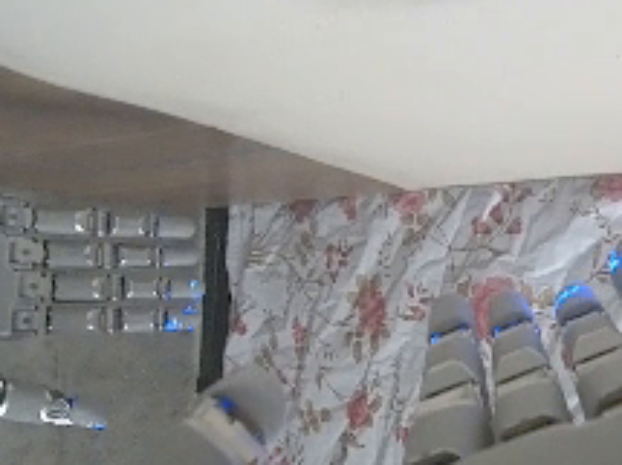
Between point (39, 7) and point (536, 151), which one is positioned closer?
point (39, 7)

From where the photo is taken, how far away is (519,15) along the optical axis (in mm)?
273

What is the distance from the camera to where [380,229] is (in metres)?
0.887

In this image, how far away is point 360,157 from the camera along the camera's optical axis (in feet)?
1.905

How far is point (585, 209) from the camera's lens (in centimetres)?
67.2

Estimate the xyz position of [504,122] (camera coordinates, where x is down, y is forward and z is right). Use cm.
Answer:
(-7.0, 43.0, 13.2)

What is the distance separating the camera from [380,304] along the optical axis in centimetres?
87.6

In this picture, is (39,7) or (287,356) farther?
(287,356)

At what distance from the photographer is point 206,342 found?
1139mm

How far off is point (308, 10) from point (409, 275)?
58.1cm

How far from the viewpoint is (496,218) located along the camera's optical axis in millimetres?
757

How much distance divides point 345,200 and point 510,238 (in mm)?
270

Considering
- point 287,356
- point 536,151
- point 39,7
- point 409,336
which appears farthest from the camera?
point 287,356

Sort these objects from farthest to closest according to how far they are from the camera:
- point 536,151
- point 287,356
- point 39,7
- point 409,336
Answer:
point 287,356, point 409,336, point 536,151, point 39,7

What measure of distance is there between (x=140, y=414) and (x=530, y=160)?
0.777 meters

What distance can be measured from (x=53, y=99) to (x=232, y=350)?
614 mm

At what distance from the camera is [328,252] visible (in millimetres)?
953

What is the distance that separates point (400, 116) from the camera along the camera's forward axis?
0.448 meters

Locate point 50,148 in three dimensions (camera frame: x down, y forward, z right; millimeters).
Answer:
(-69, 706, -225)

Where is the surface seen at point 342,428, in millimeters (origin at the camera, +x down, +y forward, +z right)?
(250, 910, 48)

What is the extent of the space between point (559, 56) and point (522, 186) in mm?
446

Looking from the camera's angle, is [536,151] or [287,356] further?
[287,356]

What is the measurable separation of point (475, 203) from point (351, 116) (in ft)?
1.224
